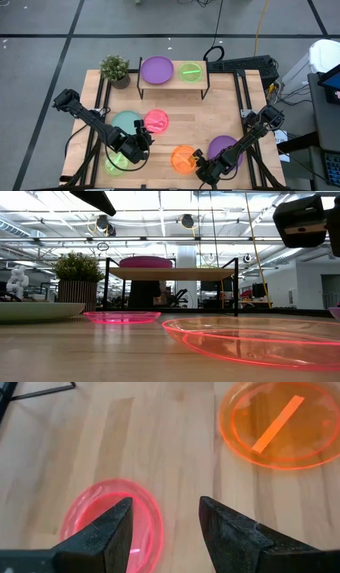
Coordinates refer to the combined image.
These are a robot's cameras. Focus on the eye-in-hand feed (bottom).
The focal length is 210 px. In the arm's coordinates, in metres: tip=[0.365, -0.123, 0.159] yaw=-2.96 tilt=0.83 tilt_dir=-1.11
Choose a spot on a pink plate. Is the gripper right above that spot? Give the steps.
Pink plate: at (141, 523)
Going straight down, the gripper lands at: (196, 544)
Error right in the picture ≈ -0.069 m
Error up in the picture ≈ 0.029 m
Picture right, in the arm's axes = (cos(yaw), sin(yaw)) = (cos(-2.96), sin(-2.96)) = (-0.984, -0.181)
Picture up, in the arm's axes = (-sin(yaw), cos(yaw)) = (0.181, -0.984)
Move = error right × picture right + error up × picture up = -0.069 × (-0.984, -0.181) + 0.029 × (0.181, -0.984) = (0.073, -0.016) m
Target = tip + move = (0.365, -0.123) + (0.073, -0.016) = (0.438, -0.139) m
Length of the move = √(0.073² + (-0.016)²) = 0.075 m
Lined up (within 0.02 m)? 0.075 ≥ 0.02, so no
